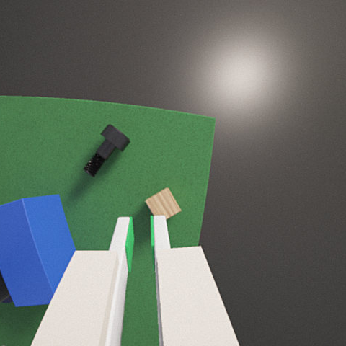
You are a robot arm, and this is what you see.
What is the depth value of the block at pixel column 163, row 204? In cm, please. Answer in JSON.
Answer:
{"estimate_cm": 28.0}
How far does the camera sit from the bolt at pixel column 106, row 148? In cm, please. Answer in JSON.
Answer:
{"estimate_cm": 28.1}
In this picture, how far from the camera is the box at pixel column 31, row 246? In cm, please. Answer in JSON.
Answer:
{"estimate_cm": 20.1}
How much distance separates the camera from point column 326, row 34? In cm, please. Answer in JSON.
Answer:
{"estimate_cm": 128.3}
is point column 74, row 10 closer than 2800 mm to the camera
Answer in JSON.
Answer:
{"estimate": true}
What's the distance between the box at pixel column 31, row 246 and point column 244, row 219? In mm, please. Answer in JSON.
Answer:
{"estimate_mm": 1117}
